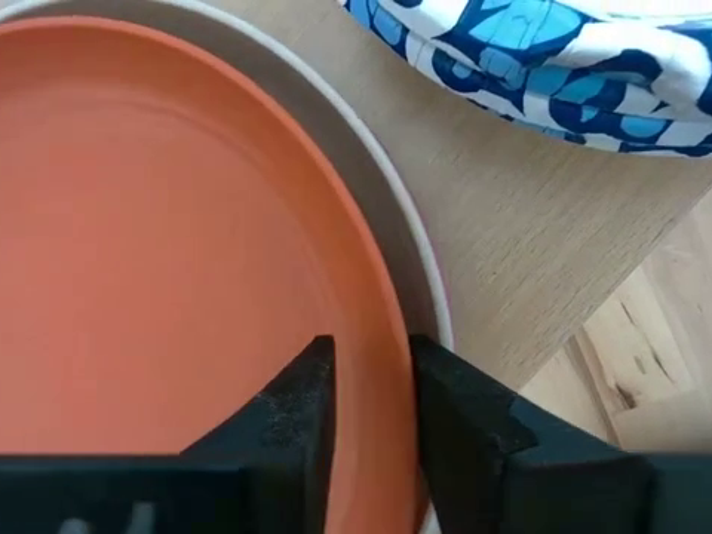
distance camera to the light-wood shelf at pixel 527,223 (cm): 14
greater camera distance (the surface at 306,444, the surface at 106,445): surface at 106,445
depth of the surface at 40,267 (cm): 14
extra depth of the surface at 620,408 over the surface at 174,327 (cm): 14
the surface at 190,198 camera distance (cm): 13
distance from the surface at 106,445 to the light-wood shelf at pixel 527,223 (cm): 14
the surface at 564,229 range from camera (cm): 14
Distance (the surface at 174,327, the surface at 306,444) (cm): 8
